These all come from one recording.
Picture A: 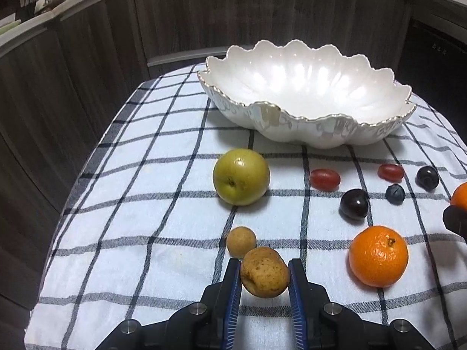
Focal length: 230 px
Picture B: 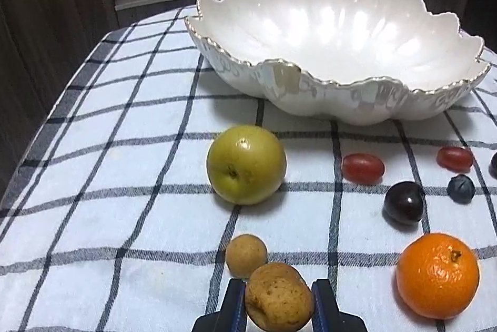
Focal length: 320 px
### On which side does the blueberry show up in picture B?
right

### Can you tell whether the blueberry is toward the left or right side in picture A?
right

